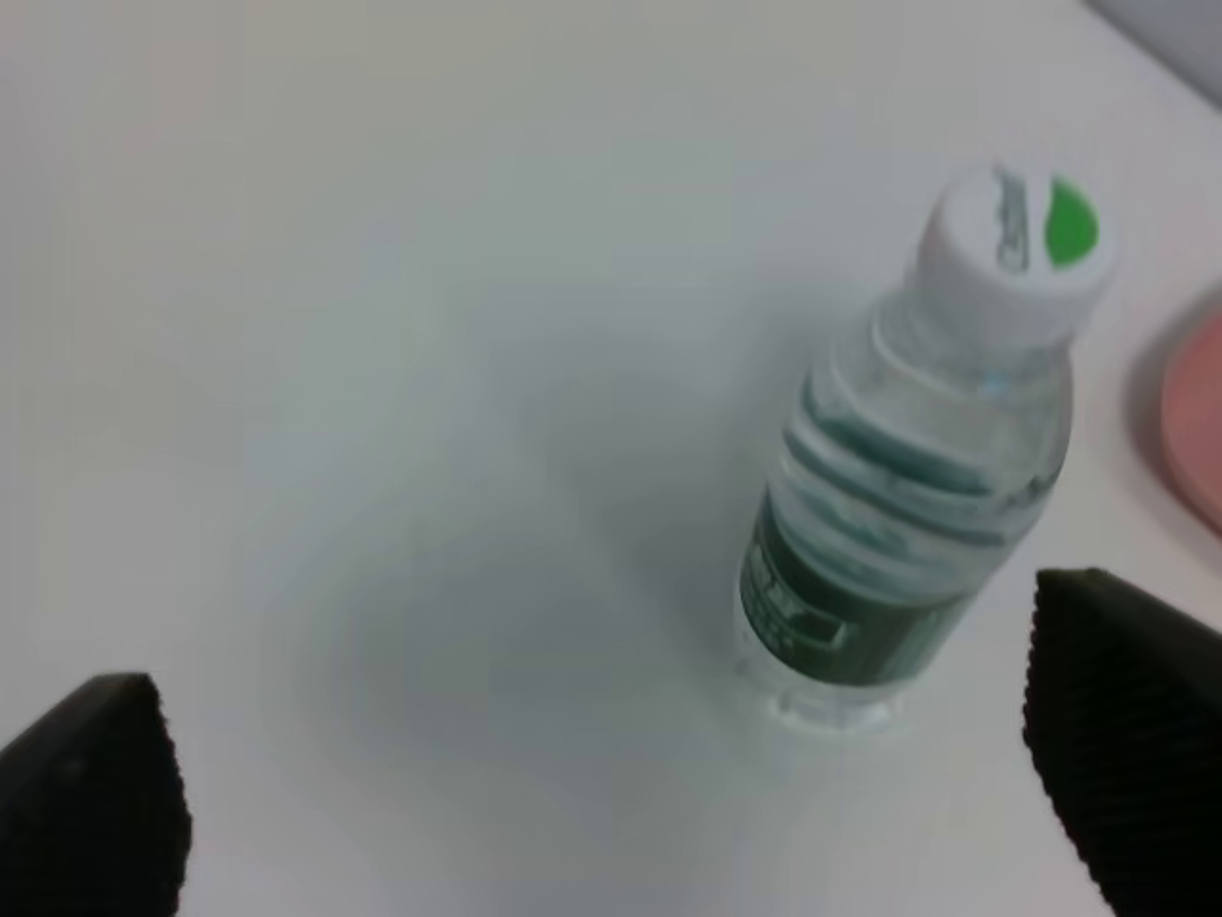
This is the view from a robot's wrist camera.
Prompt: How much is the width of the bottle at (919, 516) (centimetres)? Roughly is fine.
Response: 6

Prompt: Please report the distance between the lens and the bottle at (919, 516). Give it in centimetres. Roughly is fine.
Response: 24

